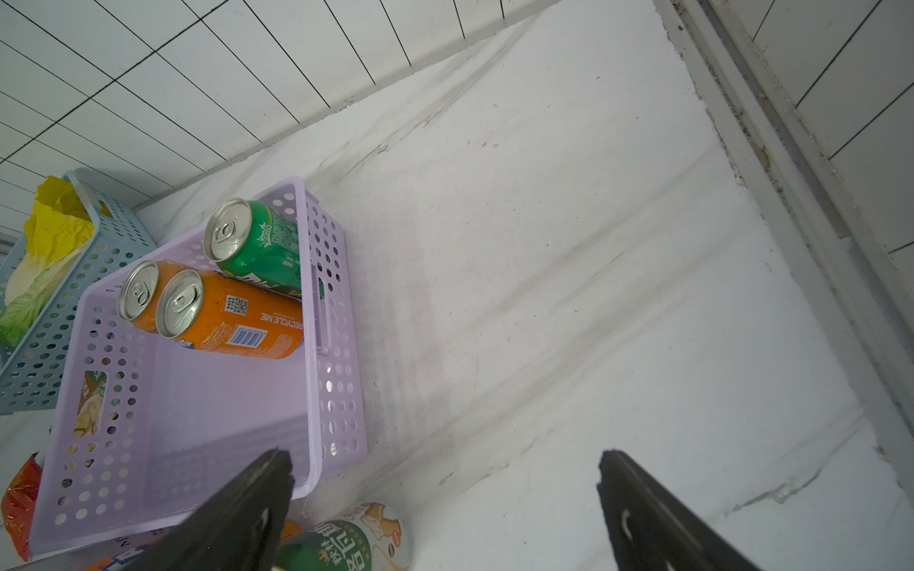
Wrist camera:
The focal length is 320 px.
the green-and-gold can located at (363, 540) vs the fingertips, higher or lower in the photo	lower
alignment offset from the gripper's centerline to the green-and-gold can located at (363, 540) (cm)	5.8 to the left, 15.9 down
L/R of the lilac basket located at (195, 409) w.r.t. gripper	left
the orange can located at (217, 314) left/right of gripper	left
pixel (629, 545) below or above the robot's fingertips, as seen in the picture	below
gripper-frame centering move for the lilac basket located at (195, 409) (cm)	30.0 to the left, 20.6 down
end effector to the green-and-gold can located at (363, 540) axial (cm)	6.2
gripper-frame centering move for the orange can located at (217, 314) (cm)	18.9 to the left, 4.9 down
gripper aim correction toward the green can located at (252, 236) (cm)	16.0 to the left, 0.4 up
